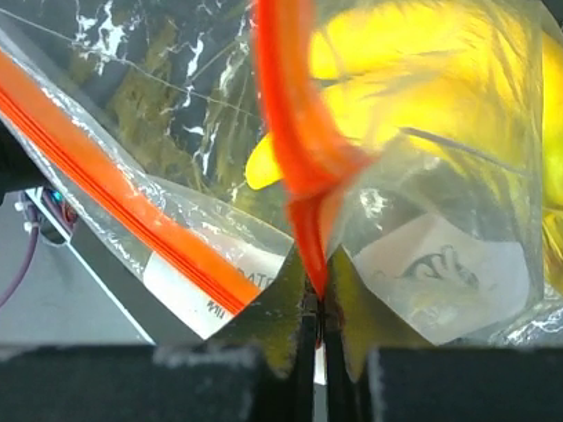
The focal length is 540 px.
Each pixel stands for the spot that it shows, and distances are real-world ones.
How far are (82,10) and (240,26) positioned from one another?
17.5 cm

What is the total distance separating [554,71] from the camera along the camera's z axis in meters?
0.233

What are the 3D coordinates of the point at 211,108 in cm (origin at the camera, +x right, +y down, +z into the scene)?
(-5.0, -7.5, 39.7)

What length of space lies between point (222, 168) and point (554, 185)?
0.766ft

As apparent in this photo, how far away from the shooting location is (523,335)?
0.291 m

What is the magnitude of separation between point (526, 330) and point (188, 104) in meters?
0.278

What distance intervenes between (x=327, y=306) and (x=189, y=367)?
65 mm

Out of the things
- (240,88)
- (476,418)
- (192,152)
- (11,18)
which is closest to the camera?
(476,418)

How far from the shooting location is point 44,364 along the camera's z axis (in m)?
0.036

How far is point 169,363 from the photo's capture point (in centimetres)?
3.5

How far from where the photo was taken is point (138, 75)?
1.430ft

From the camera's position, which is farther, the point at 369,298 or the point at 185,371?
the point at 369,298

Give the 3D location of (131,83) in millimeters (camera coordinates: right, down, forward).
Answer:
(-120, -103, 442)

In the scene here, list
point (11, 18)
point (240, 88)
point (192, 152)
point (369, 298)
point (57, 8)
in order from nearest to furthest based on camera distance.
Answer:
point (369, 298)
point (240, 88)
point (192, 152)
point (57, 8)
point (11, 18)

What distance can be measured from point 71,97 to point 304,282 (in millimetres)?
441

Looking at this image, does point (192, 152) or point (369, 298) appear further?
point (192, 152)

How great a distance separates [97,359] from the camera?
1.41 inches

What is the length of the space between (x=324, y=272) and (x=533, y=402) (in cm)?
8.4

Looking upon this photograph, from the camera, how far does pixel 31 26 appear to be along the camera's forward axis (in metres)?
0.508

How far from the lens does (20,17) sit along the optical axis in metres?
0.516

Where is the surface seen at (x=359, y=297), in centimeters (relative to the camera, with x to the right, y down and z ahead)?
(1.4, 1.6, 10.0)

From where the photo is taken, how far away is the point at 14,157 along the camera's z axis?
1.451ft

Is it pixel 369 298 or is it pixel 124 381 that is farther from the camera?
pixel 369 298
